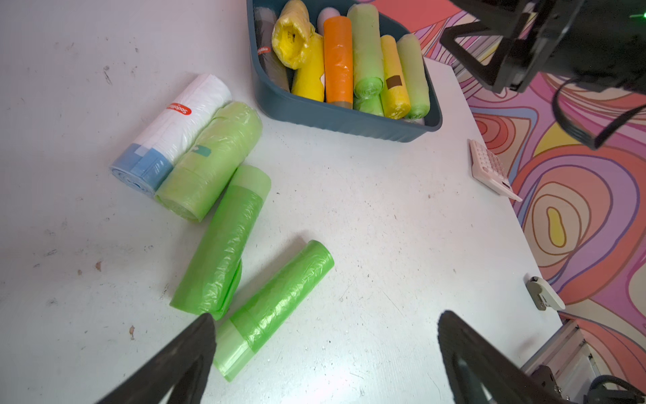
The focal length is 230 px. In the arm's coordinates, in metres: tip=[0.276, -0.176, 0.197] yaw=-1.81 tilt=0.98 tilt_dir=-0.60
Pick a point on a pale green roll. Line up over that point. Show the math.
Pale green roll: at (373, 103)
Spot straight below the gripper: (251, 315)
Gap right in the picture ≈ 0.156 m
Gap up in the picture ≈ 0.298 m
Picture right, in the arm's axes = (cos(yaw), sin(yaw)) = (cos(-1.81), sin(-1.81)) = (-0.237, -0.972)
Picture up, in the arm's axes = (-sin(yaw), cos(yaw)) = (0.972, -0.237)
Move = gap right × picture right + gap up × picture up = 0.156 × (-0.237, -0.972) + 0.298 × (0.972, -0.237) = (0.253, -0.222) m
Goal = tip + move = (0.276, -0.176) + (0.253, -0.222) = (0.529, -0.398) m
Distance to move = √(0.253² + (-0.222)²) = 0.337 m
Lined up before the move (within 0.02 m)? 0.337 ≥ 0.02, so no
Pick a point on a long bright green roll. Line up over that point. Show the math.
Long bright green roll: at (362, 13)
Spot straight below the gripper: (251, 315)
Gap right in the picture ≈ 0.110 m
Gap up in the picture ≈ 0.425 m
Picture right, in the arm's axes = (cos(yaw), sin(yaw)) = (cos(-1.81), sin(-1.81)) = (-0.237, -0.972)
Picture up, in the arm's axes = (-sin(yaw), cos(yaw)) = (0.972, -0.237)
Move = gap right × picture right + gap up × picture up = 0.110 × (-0.237, -0.972) + 0.425 × (0.972, -0.237) = (0.387, -0.208) m
Goal = tip + move = (0.276, -0.176) + (0.387, -0.208) = (0.663, -0.384) m
Distance to move = √(0.387² + (-0.208)²) = 0.439 m
Lined up before the move (within 0.02 m)? 0.439 ≥ 0.02, so no
